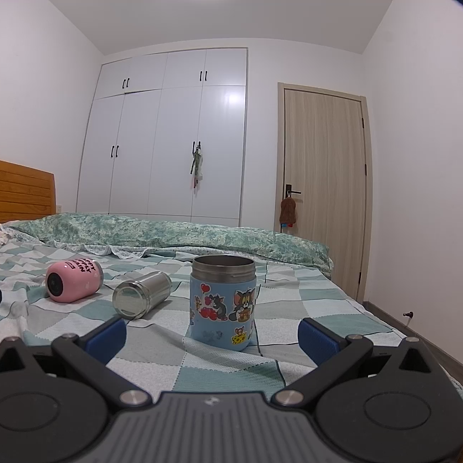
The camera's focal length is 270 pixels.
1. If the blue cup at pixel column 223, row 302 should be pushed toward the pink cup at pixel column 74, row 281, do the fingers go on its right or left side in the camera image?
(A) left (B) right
(B) right
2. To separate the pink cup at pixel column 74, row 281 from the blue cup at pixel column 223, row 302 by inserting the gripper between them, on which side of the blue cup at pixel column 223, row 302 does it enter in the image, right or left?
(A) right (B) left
(B) left
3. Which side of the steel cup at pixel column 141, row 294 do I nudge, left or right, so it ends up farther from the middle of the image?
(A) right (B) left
(A) right
